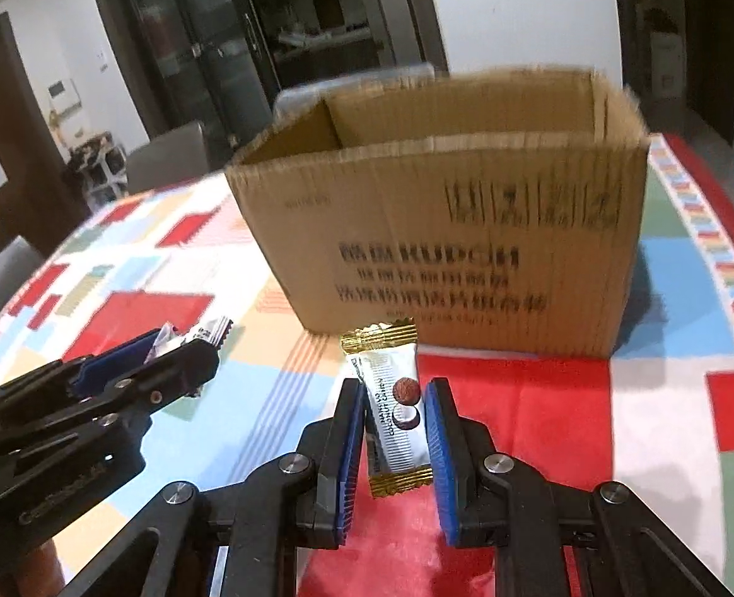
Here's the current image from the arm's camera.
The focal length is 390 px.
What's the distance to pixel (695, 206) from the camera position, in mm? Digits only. 292
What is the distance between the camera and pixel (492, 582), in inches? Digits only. 5.9
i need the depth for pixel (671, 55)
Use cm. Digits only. 191.6
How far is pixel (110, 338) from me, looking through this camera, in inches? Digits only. 16.5
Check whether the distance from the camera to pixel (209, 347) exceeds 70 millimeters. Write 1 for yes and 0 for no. 1
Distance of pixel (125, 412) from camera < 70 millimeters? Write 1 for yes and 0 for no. 0
